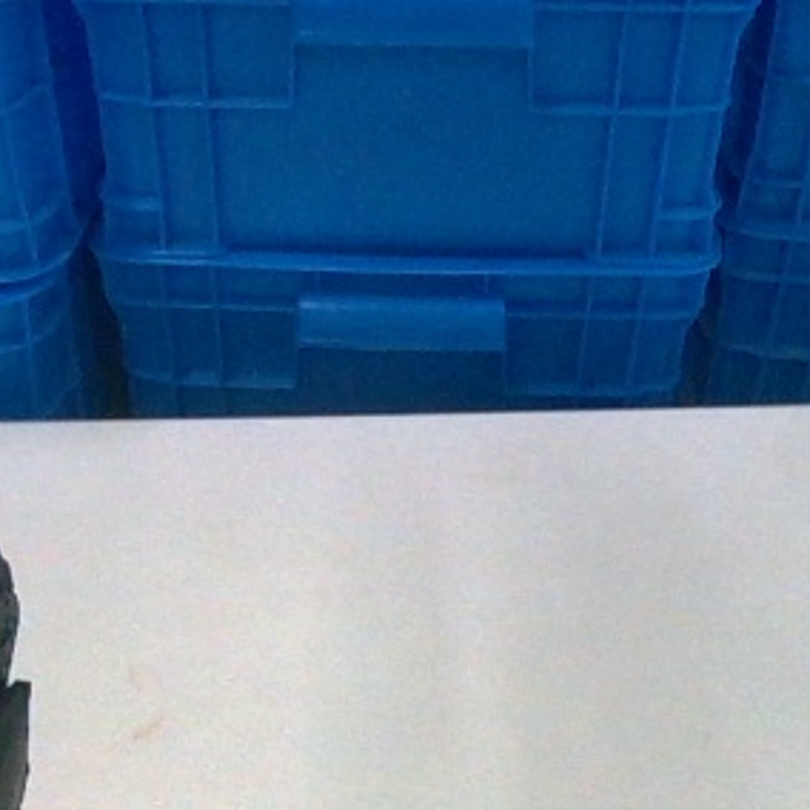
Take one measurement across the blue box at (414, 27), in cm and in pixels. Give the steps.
Real span ≈ 28.8 cm
Endpoints: (86, 27), (742, 27)
Apparent span = 742 - 86 = 656 px
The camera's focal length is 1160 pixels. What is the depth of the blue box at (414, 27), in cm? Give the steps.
Depth = focal length · real span / apparent span = 1160 · 28.8 / 656 = 50.9 cm
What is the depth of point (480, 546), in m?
0.467
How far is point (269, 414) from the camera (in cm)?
61.3
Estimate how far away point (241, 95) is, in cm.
52.3
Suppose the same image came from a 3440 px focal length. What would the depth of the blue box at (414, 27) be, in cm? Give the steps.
Depth = focal length · real span / apparent span = 3440 · 28.8 / 656 = 151.0 cm
